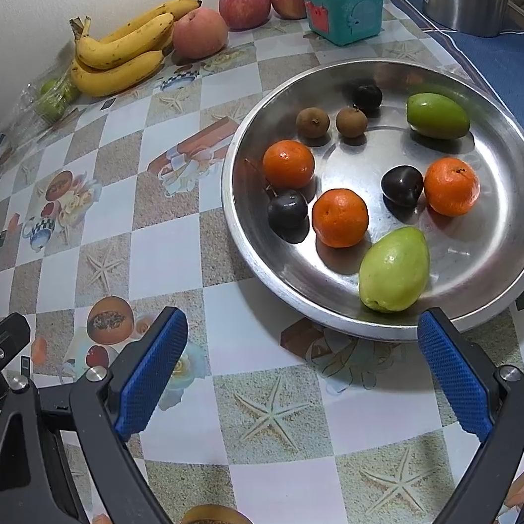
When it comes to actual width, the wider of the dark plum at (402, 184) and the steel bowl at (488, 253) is the steel bowl.
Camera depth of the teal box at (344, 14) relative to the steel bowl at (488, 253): farther.
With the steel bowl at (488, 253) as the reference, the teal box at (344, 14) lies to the left in the picture.
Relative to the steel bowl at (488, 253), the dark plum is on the left in the image.
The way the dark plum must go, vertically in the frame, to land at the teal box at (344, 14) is up.
